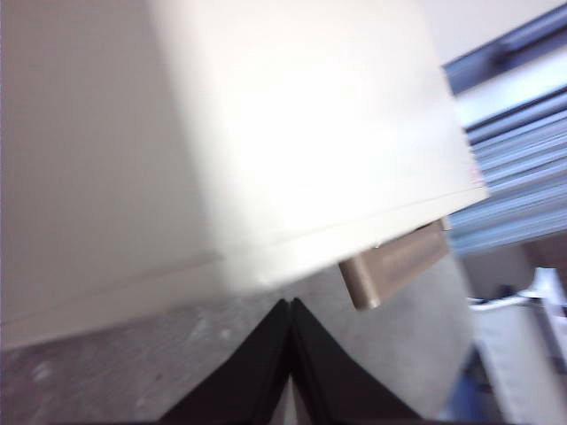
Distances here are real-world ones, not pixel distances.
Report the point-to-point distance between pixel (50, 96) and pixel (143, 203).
Roughly 5.2 centimetres.
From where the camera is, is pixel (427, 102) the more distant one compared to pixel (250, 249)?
yes
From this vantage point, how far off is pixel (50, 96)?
Roughly 12.8 centimetres.
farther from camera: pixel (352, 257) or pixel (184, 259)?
pixel (352, 257)
